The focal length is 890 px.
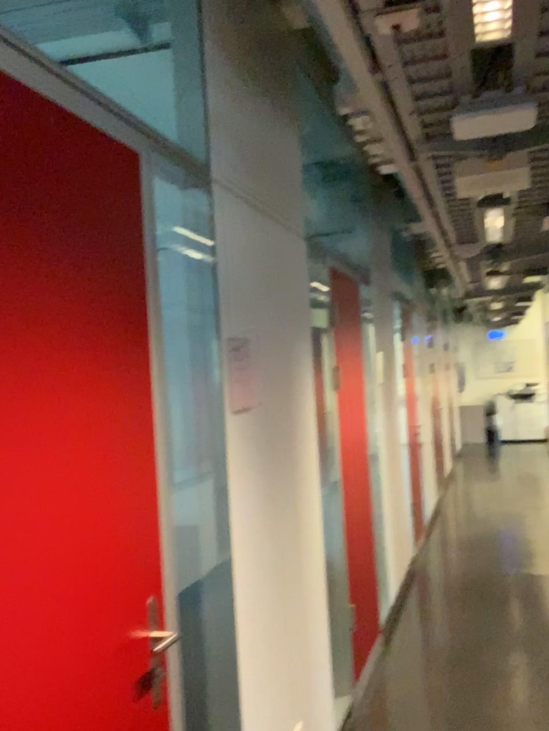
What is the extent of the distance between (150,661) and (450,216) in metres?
2.81

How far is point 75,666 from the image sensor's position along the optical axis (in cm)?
154

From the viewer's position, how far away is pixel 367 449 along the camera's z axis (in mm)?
4755

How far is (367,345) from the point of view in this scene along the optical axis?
4.89 m

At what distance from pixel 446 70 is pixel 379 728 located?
2879 millimetres

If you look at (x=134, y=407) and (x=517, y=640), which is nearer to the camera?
(x=134, y=407)

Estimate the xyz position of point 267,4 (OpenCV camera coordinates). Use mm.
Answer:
(-26, -1295, 3187)

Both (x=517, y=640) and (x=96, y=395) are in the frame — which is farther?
(x=517, y=640)

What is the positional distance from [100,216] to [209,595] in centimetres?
111

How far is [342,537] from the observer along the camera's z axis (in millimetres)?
4398

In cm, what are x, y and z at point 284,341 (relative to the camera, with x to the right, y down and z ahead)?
(3, -9, 324)

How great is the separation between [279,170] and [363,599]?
2.41 meters

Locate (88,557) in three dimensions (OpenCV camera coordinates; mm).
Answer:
(-340, 352, 1610)

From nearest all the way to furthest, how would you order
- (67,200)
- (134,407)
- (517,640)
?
(67,200), (134,407), (517,640)

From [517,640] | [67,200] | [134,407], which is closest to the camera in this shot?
[67,200]

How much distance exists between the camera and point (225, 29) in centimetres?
272

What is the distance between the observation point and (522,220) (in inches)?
167

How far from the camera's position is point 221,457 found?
245 centimetres

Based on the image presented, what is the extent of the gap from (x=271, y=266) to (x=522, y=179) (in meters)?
1.04

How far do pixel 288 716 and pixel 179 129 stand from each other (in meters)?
1.95

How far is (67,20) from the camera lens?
322 cm

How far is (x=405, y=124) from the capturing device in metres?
2.70
